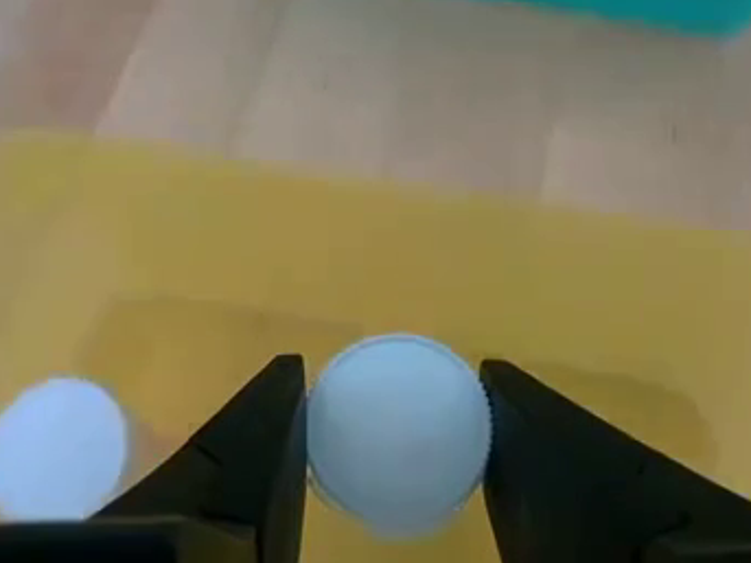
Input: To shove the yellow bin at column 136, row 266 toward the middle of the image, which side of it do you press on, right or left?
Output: left
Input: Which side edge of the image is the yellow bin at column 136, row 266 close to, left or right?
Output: left
